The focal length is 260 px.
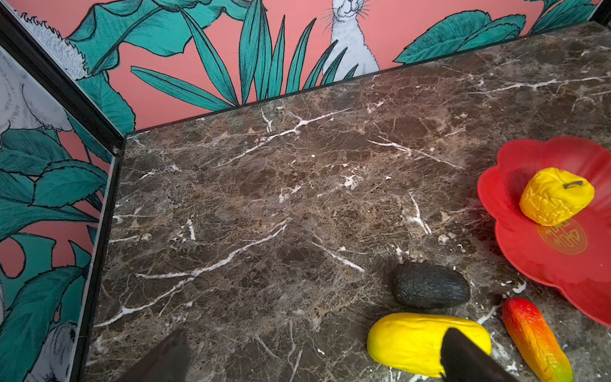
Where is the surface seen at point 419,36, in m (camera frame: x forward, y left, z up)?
(0.545, -0.245, 0.308)

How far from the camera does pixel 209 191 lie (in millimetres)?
452

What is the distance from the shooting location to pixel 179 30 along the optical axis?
0.463 meters

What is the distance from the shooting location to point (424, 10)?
0.510 m

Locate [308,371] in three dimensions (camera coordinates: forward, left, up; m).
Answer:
(0.293, -0.004, -0.196)

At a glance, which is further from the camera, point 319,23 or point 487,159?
point 319,23

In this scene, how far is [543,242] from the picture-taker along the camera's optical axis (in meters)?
0.323

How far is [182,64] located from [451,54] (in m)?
0.590

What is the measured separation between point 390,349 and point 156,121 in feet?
1.954

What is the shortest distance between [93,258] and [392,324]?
1.624 feet

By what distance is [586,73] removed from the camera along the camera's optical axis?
51.4cm

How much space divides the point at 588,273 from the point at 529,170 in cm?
15.1

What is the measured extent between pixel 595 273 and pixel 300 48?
557mm

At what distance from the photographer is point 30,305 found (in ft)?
1.129

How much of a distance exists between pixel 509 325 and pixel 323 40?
1.702 feet

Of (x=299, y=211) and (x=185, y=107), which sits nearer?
(x=299, y=211)

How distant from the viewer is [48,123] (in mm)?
446

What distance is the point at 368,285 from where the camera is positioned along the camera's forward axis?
33.7 cm

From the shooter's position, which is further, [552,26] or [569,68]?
[552,26]

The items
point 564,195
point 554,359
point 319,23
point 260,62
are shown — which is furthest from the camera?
point 260,62

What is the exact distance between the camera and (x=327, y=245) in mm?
373

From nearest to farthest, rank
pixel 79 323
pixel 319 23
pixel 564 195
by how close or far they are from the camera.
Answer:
pixel 564 195, pixel 79 323, pixel 319 23

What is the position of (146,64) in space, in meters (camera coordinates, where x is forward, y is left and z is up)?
(0.491, 0.294, 0.218)
